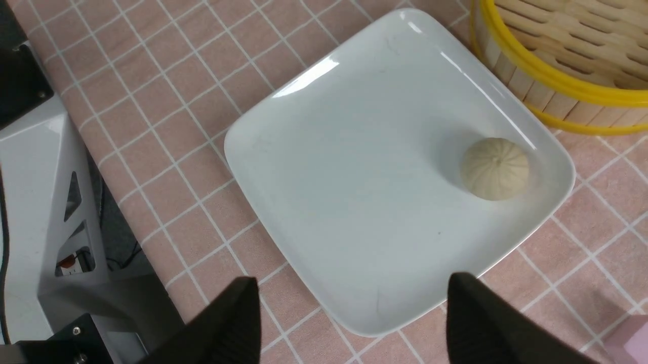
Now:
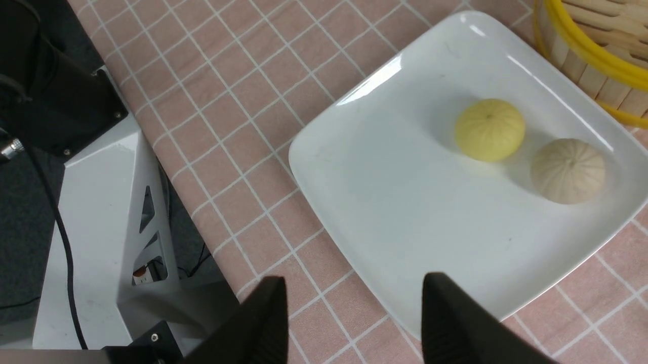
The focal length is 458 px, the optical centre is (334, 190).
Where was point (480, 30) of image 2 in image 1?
[418, 28]
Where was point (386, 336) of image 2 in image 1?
[317, 328]
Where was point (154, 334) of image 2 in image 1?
[76, 328]
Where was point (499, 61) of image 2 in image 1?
[436, 60]
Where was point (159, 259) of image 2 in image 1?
[87, 249]
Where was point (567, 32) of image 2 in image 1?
[500, 36]
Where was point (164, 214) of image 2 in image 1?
[92, 201]
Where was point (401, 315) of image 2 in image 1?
[334, 307]
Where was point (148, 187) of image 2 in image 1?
[74, 172]
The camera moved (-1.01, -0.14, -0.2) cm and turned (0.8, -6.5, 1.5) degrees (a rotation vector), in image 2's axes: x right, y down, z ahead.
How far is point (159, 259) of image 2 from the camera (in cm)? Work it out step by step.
Same point in image 1: (87, 249)
Lens distortion: small
Without the rotation = (87, 249) rotated by (-0.8, 6.5, -1.5) degrees = (152, 258)
Disparity in x = 152 - 159 = -7 px, too small to triangulate
Depth by eye: about 65.2 cm
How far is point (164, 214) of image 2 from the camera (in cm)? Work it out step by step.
Same point in image 1: (92, 201)
Lens distortion: small
Without the rotation = (92, 201) rotated by (-0.8, 6.5, -1.5) degrees = (155, 212)
Disparity in x = 155 - 164 = -9 px, too small to triangulate
Depth by eye: about 61.0 cm
